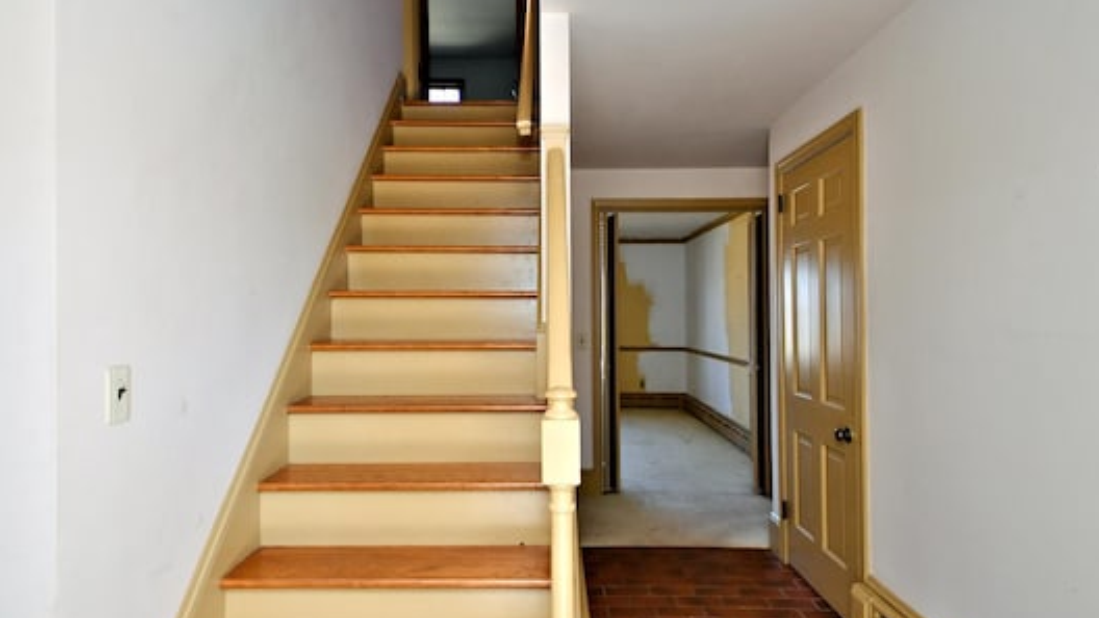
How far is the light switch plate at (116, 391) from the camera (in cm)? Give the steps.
Edge pixels: (119, 364), (118, 424)
Real span ≈ 12.8 cm
Span in pixels = √((119 − 118)² + (424 − 364)²) = 60 px
Focal length ≈ 660 px
Depth = focal length × real span / span in pixels = 660 × 12.8 / 60 = 140.8 cm
